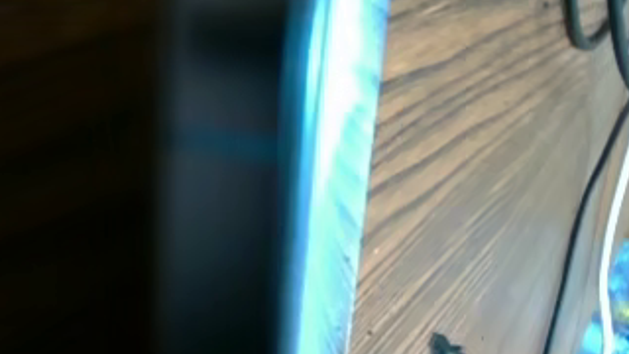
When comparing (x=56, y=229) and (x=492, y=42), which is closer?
(x=56, y=229)

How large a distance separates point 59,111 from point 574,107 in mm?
274

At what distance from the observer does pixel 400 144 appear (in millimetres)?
133

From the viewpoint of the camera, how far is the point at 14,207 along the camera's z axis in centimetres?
6.1

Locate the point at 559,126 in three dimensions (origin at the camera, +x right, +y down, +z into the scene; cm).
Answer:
(10.6, -2.2, 27.2)

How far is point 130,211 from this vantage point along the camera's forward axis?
74 millimetres

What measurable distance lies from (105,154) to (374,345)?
98 mm

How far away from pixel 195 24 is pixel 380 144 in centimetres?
8.0

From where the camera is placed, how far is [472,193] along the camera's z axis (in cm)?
18.6

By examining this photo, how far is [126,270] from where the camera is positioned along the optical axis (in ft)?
0.248

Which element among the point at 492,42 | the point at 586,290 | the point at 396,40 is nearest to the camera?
the point at 396,40

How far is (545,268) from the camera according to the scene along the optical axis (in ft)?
1.100

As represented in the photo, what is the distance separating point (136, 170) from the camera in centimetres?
7.3

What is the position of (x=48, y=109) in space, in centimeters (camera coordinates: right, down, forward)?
(-2.5, -0.6, 6.1)

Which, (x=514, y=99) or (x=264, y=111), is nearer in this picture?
(x=264, y=111)

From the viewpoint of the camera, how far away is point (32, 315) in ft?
0.217

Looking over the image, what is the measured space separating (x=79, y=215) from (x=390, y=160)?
0.075 m

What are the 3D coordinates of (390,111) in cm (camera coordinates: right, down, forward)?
(1.5, -1.3, 12.5)

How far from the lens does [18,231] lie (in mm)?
62

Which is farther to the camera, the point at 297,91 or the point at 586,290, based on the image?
the point at 586,290

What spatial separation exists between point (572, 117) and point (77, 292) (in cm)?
27.2

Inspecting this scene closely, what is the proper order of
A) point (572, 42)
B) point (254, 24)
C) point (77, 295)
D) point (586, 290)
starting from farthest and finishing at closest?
point (586, 290)
point (572, 42)
point (77, 295)
point (254, 24)

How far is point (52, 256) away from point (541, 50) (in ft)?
0.611
